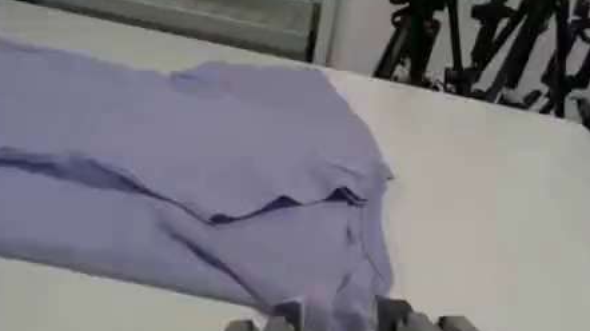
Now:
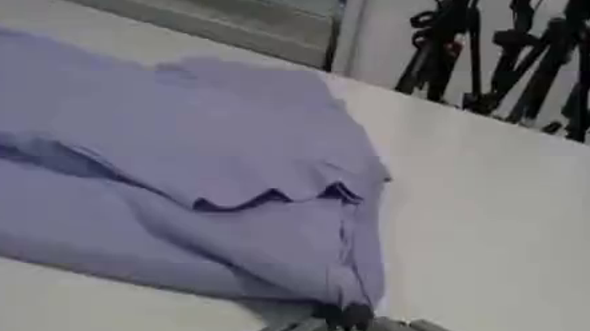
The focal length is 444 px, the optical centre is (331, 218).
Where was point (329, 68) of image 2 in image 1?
[312, 54]
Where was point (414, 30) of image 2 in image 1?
[393, 7]
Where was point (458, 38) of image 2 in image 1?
[437, 14]
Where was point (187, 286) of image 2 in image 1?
[207, 290]
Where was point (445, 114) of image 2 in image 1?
[427, 98]
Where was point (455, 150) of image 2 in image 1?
[438, 135]
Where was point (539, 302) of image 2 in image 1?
[517, 278]
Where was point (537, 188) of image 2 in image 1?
[515, 168]
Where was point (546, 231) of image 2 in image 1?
[524, 210]
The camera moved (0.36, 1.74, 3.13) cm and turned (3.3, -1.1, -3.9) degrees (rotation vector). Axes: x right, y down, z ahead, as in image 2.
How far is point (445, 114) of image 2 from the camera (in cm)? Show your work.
In image 1: (427, 98)
Lens distortion: small
With the camera's turn undone = (427, 98) rotated by (-3.3, 1.1, 3.9) degrees = (442, 132)
Shift in y = 132 - 114 = 18 px
Pixels from centre = 132 - 218 = -86 px
Depth = (focal length * move down - pixels from centre * move ahead) / shift = (444 * 1.74 - (-86) * 3.13) / 18 = (772.56 - (-269.18)) / 18 = 1041.74 / 18 = 57.9 cm
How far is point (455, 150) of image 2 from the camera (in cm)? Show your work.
In image 1: (438, 135)
Lens distortion: small
With the camera's turn undone = (438, 135) rotated by (-3.3, 1.1, 3.9) degrees = (451, 169)
Shift in y = 169 - 150 = 19 px
Pixels from centre = 169 - 218 = -49 px
Depth = (focal length * move down - pixels from centre * move ahead) / shift = (444 * 1.74 - (-49) * 3.13) / 19 = (772.56 - (-153.37)) / 19 = 925.93 / 19 = 48.7 cm
